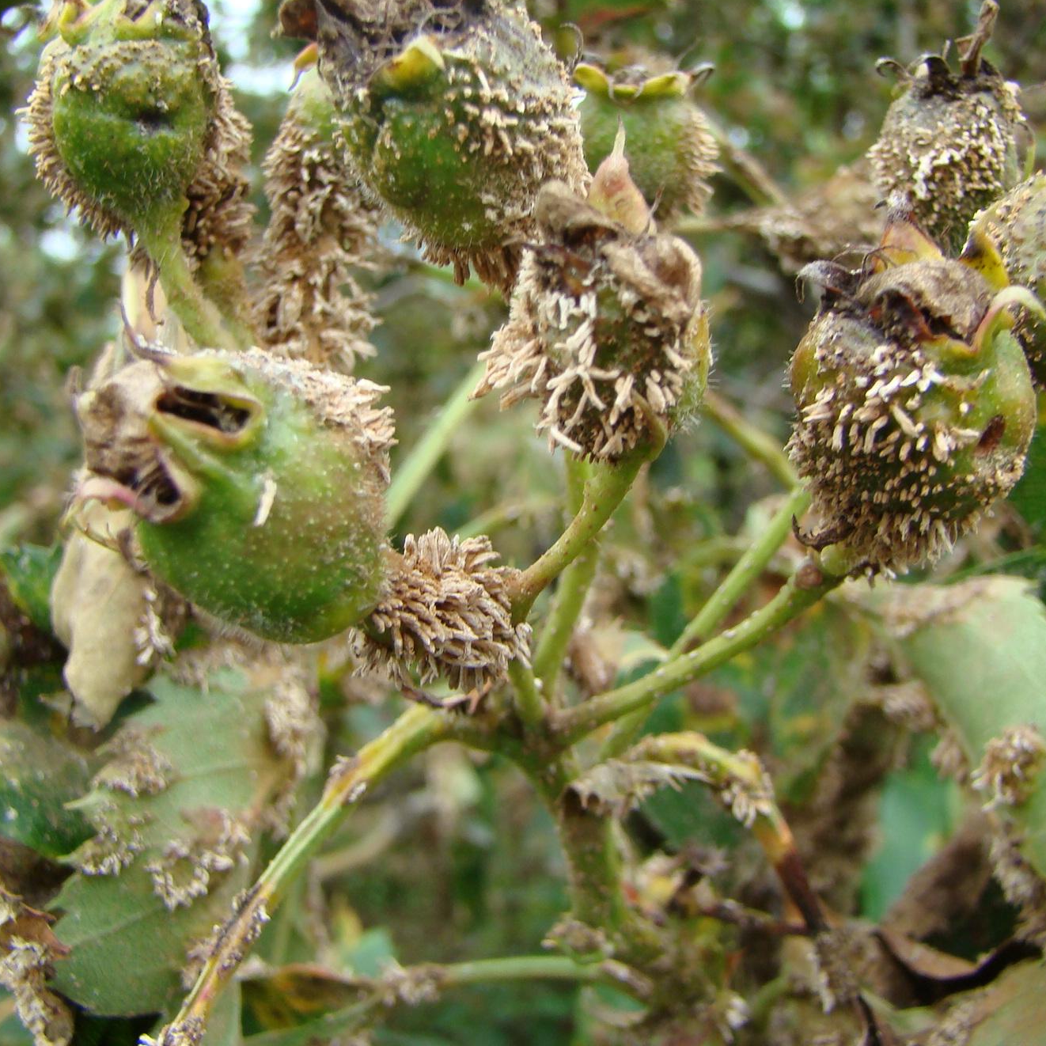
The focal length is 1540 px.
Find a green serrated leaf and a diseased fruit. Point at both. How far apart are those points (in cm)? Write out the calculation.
Green serrated leaf: at (173, 832), depth ≈ 8.5 cm
Diseased fruit: at (909, 405), depth ≈ 6.4 cm
Offset across the image ≈ 4.2 cm
Depth offset = 8.5 − 6.4 = 2.1 cm
Straight-line distance = √(offset across the image² + depth offset²) = √(4.2² + 2.1²) = 4.7 cm
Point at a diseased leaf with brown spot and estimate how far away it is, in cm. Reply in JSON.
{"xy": [1009, 693], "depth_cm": 8.9}
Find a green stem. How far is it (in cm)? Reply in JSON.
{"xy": [705, 653], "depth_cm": 7.7}
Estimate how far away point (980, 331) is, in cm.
6.5
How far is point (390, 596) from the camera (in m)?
0.067
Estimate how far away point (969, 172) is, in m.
0.077
